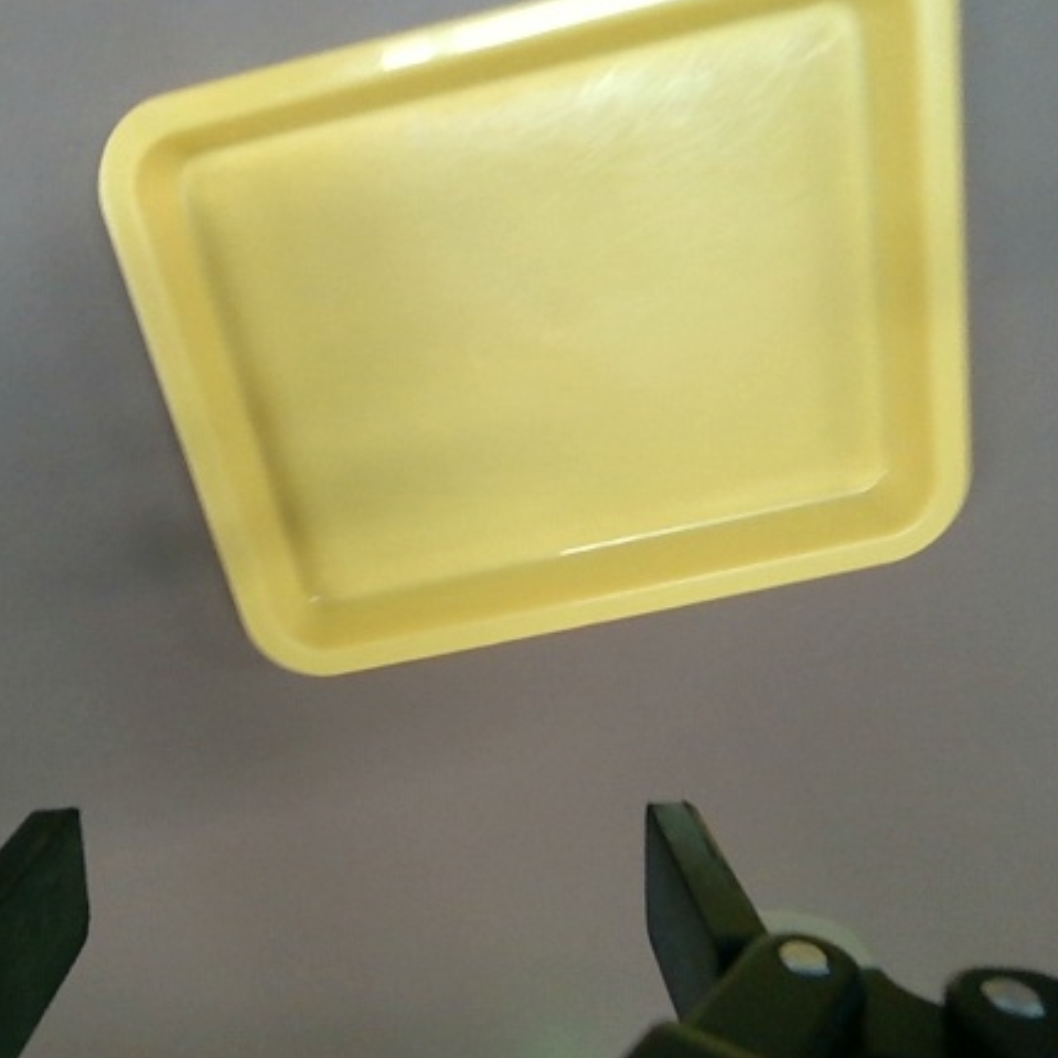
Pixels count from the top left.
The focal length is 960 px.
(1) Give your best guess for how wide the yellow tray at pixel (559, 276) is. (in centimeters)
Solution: ~33 centimeters.
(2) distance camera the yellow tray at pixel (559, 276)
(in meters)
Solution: ~0.41 meters.
